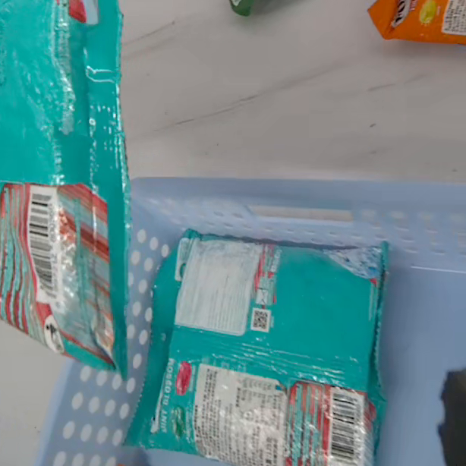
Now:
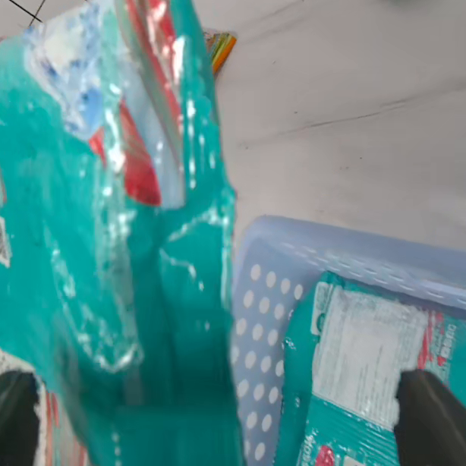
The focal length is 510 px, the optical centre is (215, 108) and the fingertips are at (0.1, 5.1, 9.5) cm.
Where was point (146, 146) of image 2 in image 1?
out of view
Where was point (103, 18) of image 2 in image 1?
out of view
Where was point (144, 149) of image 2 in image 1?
out of view
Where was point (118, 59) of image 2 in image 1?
out of view
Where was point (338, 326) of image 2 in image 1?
[195, 268]
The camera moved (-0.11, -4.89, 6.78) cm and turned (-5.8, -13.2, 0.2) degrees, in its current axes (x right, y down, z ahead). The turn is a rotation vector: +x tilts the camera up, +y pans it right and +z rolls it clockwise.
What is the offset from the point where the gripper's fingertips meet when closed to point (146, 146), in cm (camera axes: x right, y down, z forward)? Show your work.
Same point in image 1: out of view, so can't triangulate
Estimated depth ≈ 8.1 cm
Right of the camera = (x - centre x) * depth / focal length = (146 - 215) * 8.1 / 510 = -1.1 cm
Down from the camera = (y - centre y) * depth / focal length = (146 - 108) * 8.1 / 510 = 0.6 cm
Offset = (right, down, depth) - fingertips = (-1.1, 0.6, 8.1) - (0.1, 5.1, 9.5) = (-1.2, -4.5, -1.4) cm
Is that point where the fingertips would close? no
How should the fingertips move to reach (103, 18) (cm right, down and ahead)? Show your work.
Same point in image 1: out of view, so can't triangulate
Estimated depth ≈ 8.7 cm
Right of the camera = (x - centre x) * depth / focal length = (103 - 215) * 8.7 / 510 = -1.9 cm
Down from the camera = (y - centre y) * depth / focal length = (18 - 108) * 8.7 / 510 = -1.5 cm
Offset = (right, down, depth) - fingertips = (-1.9, -1.5, 8.7) - (0.1, 5.1, 9.5) = (-2.0, -6.6, -0.8) cm
Is that point where the fingertips would close? no
